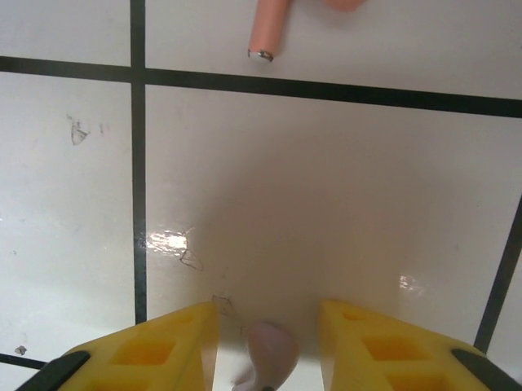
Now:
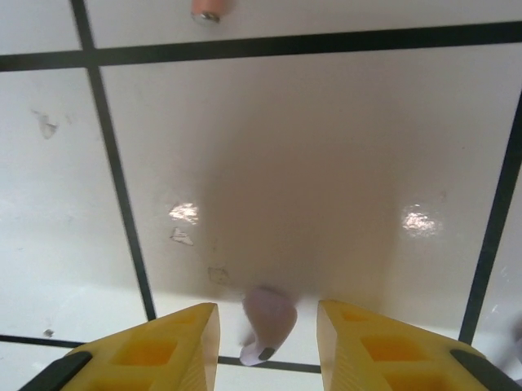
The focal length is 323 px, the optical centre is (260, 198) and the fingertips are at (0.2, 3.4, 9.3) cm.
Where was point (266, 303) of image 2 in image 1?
[269, 336]
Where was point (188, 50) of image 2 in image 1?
[235, 82]
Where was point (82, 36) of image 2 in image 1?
[133, 54]
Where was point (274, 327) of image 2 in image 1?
[275, 362]
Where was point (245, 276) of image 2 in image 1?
[249, 309]
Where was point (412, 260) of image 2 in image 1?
[417, 310]
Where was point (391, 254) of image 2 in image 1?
[397, 302]
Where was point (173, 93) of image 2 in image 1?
[211, 119]
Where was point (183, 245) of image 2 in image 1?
[192, 269]
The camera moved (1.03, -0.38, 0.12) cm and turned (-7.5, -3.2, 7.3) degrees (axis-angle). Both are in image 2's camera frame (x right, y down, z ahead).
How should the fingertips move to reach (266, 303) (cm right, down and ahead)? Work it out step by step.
Same point in image 1: (269, 336)
Lens distortion: small
Without the rotation = (269, 336) rotated by (7.5, 3.2, -7.3) degrees = (300, 286)
Disparity in x = 300 - 266 = 34 px
Pixels from centre = 300 - 260 = 40 px
Depth = (focal length · move right - pixels from centre · move ahead) / disparity = (323 · 1.03 - 40 · 0.12) / 34 = (332.69 - 4.8) / 34 = 327.89 / 34 = 9.6 cm
Right of the camera = (x - centre x) · depth / focal length = (266 - 260) · 9.6 / 323 = 0.2 cm
Down from the camera = (y - centre y) · depth / focal length = (303 - 198) · 9.6 / 323 = 3.1 cm
Offset = (right, down, depth) - fingertips = (0.2, 3.1, 9.6) - (0.2, 3.4, 9.3) = (0.0, -0.3, 0.3) cm
Would the fingertips close on that exact spot? yes
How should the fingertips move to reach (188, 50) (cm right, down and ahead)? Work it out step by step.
Same point in image 1: (235, 82)
Lens distortion: small
Without the rotation = (235, 82) rotated by (7.5, 3.2, -7.3) degrees = (234, 36)
Disparity in x = 234 - 188 = 46 px
Pixels from centre = 234 - 260 = -26 px
Depth = (focal length · move right - pixels from centre · move ahead) / disparity = (323 · 1.03 - (-26) · 0.12) / 46 = (332.69 - (-3.12)) / 46 = 335.81 / 46 = 7.3 cm
Right of the camera = (x - centre x) · depth / focal length = (188 - 260) · 7.3 / 323 = -1.6 cm
Down from the camera = (y - centre y) · depth / focal length = (50 - 198) · 7.3 / 323 = -3.3 cm
Offset = (right, down, depth) - fingertips = (-1.6, -3.3, 7.3) - (0.2, 3.4, 9.3) = (-1.8, -6.7, -2.0) cm
Would the fingertips close on that exact spot? no
